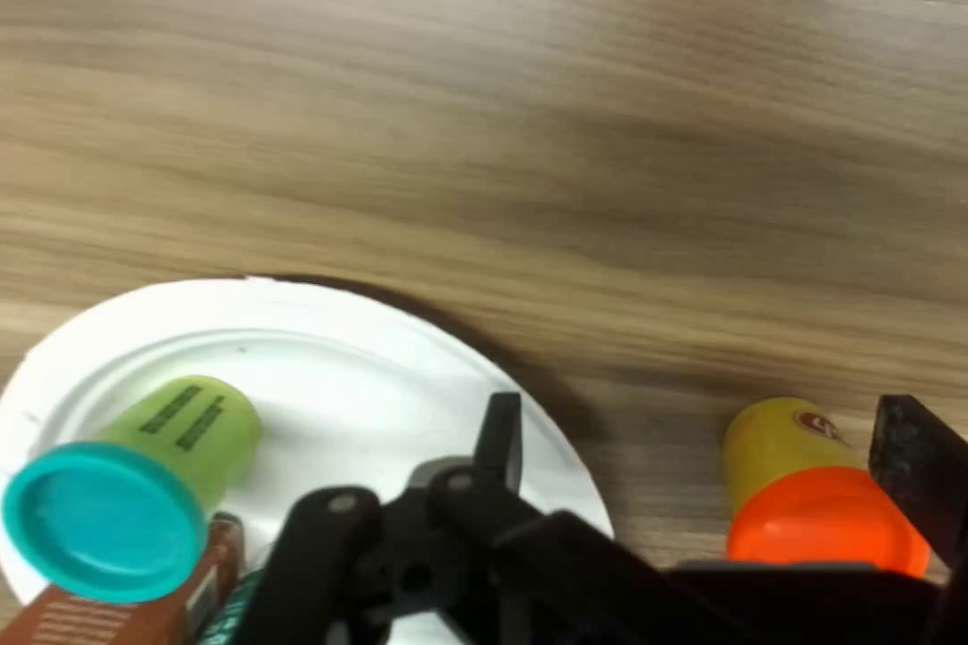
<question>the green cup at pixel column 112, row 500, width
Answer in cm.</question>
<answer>4.7 cm</answer>
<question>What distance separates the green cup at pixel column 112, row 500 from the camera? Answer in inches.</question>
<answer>6.9 in</answer>
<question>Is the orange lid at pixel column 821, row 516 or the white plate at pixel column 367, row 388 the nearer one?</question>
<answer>The orange lid</answer>
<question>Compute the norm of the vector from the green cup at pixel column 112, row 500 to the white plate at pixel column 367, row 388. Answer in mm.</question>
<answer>74 mm</answer>
